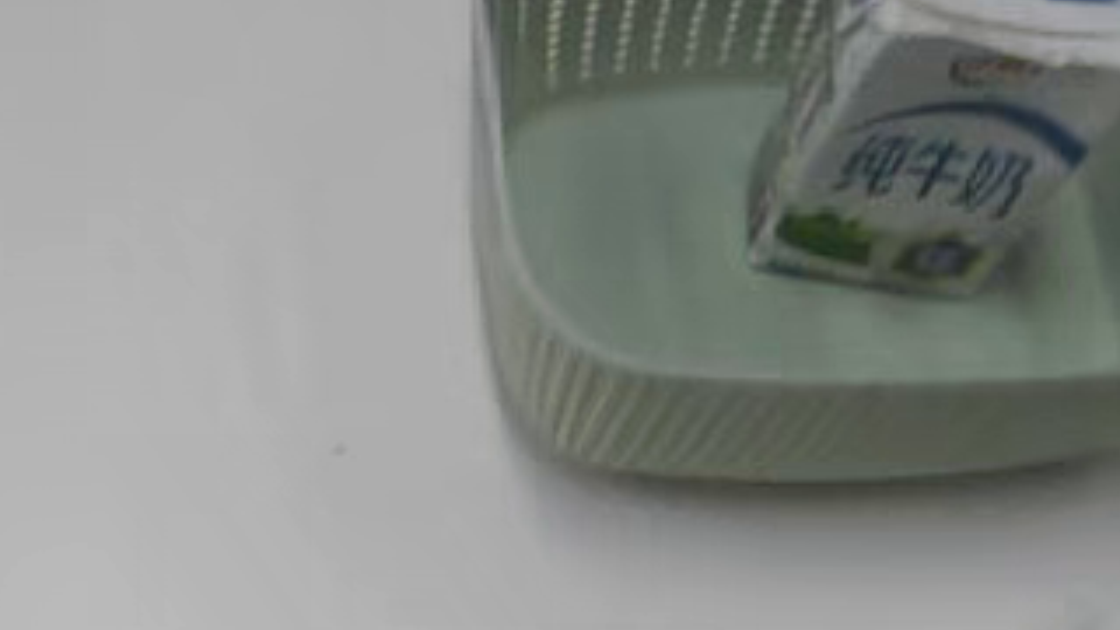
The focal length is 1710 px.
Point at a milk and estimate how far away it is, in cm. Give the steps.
Location: (936, 106)
Edges: (804, 77), (1102, 143)
Size in pixels = sqrt((1102 - 804)^2 + (143 - 77)^2) = 305 px
True size ≈ 7.2 cm
Distance from the camera = focal length * true size / size in pixels = 1710 * 7.2 / 305 = 40.4 cm
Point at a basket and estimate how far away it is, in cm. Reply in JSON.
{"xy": [869, 411], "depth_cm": 40.4}
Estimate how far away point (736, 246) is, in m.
0.500
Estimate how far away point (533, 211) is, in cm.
50.3
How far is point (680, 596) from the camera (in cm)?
46.6
